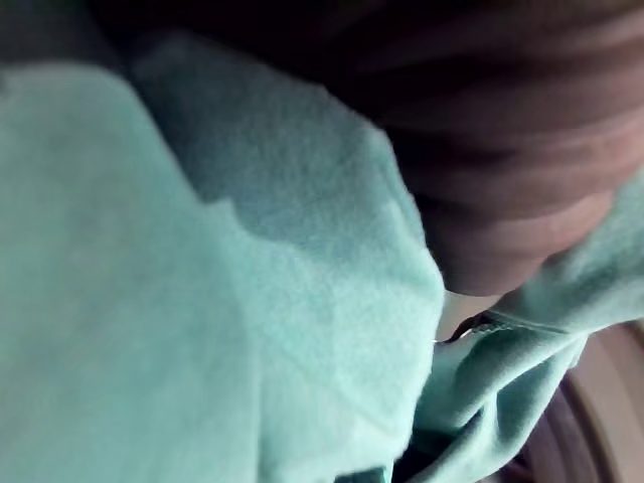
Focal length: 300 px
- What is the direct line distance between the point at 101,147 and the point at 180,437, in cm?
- Around 6.8 centimeters.
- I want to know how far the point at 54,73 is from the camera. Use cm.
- Close to 6.7 centimeters.
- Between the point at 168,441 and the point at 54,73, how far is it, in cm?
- approx 8.4 centimeters
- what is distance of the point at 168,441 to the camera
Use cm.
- Approximately 6.5 centimeters.
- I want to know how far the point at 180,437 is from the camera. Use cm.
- Roughly 6.6 centimeters.
